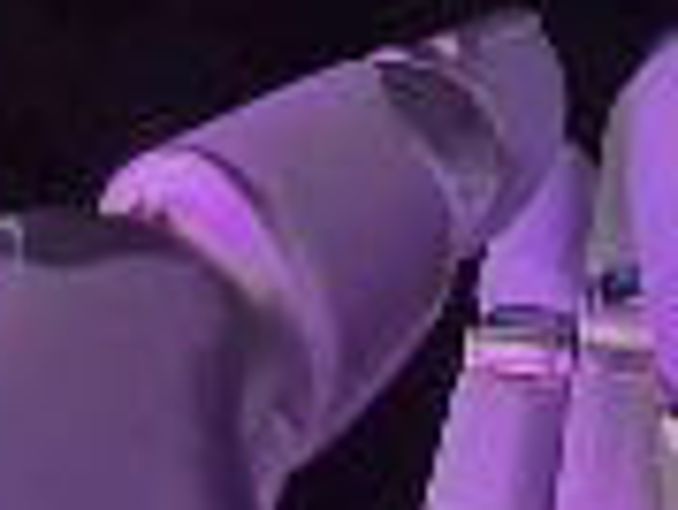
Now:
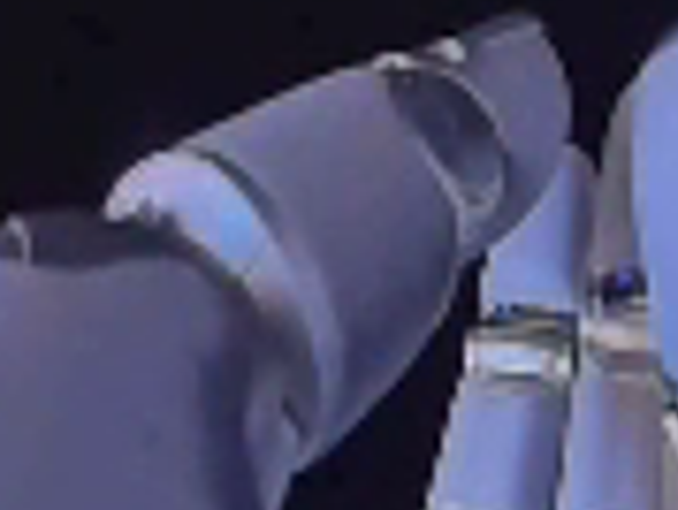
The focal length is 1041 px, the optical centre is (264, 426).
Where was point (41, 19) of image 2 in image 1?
out of view
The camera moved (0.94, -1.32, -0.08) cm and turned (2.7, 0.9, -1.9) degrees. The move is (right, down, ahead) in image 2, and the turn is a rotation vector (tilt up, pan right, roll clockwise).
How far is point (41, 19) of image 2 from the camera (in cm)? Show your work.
Same point in image 1: out of view, so can't triangulate
Depth ≈ 74.8 cm
